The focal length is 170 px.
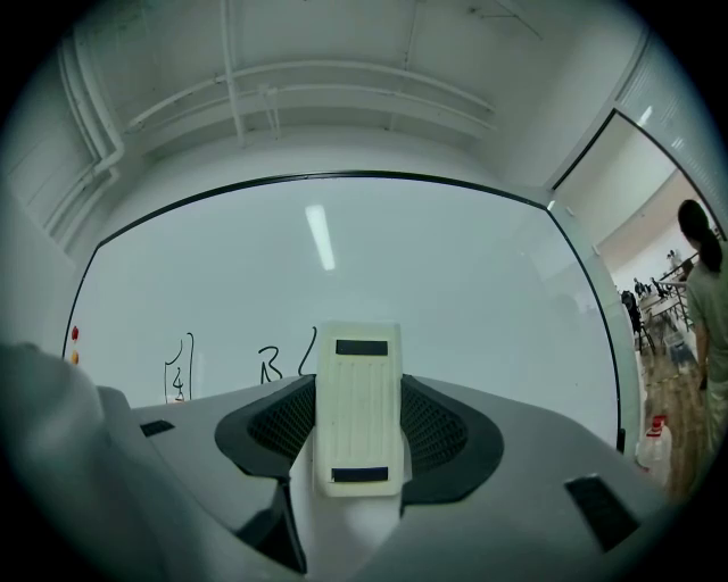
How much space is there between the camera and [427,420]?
7.0cm

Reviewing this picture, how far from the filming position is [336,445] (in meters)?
0.084

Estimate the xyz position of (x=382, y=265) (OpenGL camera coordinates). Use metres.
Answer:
(0.019, 0.025, -0.158)

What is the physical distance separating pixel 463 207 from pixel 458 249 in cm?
9.4

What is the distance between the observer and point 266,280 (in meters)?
0.142

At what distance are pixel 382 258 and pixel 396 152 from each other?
57.12 inches

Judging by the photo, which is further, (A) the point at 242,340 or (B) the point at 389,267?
(B) the point at 389,267

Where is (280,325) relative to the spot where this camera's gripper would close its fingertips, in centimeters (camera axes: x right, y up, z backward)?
(-5.7, 2.6, -2.0)

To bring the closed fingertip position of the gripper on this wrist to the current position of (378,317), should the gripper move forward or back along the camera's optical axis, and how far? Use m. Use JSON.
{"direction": "forward", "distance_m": 0.030}

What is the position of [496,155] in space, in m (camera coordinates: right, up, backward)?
(1.411, 1.437, -1.231)

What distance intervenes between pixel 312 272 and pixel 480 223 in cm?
23.4

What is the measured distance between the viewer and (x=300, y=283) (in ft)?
0.471

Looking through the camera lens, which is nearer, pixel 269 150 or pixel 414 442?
pixel 414 442

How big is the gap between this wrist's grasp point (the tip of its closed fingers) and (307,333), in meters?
0.045

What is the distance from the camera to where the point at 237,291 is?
0.135 metres

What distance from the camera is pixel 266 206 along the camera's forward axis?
0.184m

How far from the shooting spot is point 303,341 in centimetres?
12.3

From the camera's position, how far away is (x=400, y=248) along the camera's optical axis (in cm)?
16.9

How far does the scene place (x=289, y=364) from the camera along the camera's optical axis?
11.5cm

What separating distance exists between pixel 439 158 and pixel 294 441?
6.115ft

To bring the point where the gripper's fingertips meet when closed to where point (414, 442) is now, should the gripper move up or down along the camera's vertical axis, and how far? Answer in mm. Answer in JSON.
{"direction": "down", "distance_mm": 31}

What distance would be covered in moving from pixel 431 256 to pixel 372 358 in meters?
0.122

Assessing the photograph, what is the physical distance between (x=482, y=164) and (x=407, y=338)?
236.9 centimetres

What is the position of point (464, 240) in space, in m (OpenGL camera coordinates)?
(0.124, 0.063, -0.185)

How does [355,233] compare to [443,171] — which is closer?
[355,233]

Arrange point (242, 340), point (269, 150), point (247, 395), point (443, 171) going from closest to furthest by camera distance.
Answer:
point (247, 395)
point (242, 340)
point (269, 150)
point (443, 171)

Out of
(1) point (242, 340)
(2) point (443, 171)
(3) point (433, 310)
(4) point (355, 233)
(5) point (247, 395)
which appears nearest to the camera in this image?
(5) point (247, 395)
